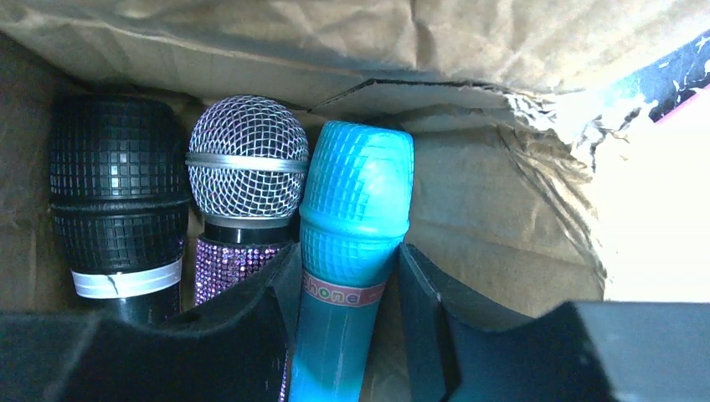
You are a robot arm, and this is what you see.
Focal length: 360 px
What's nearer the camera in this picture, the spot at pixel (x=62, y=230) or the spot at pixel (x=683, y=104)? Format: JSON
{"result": "spot at pixel (x=62, y=230)"}
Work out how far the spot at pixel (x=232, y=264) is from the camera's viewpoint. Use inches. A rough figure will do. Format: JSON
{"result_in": 5}
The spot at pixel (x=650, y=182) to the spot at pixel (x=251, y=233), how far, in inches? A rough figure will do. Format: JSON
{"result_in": 8}
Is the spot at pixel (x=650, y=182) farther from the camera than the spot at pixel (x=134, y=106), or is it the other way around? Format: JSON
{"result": "spot at pixel (x=650, y=182)"}
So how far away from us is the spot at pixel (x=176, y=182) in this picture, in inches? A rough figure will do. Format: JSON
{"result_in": 5}
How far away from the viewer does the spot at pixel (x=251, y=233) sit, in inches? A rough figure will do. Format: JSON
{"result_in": 5}
